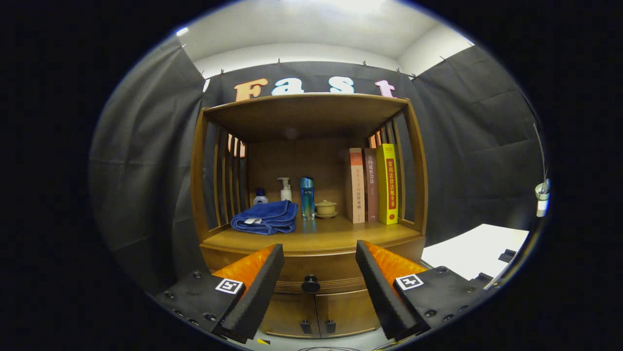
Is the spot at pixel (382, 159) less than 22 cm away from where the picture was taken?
no
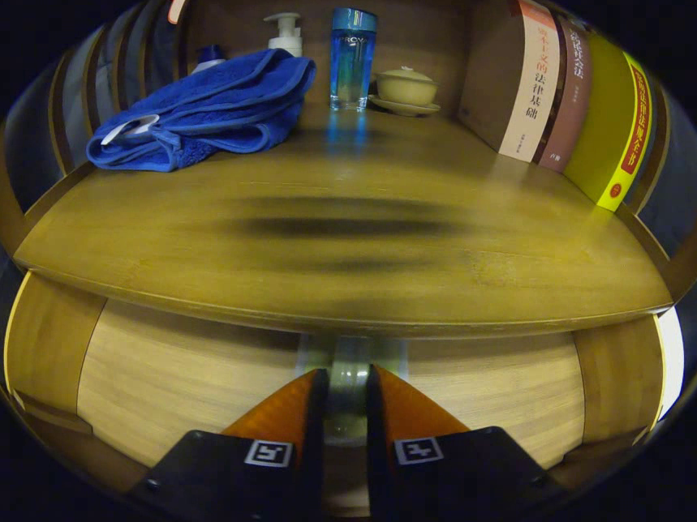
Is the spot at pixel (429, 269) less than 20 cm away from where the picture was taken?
yes
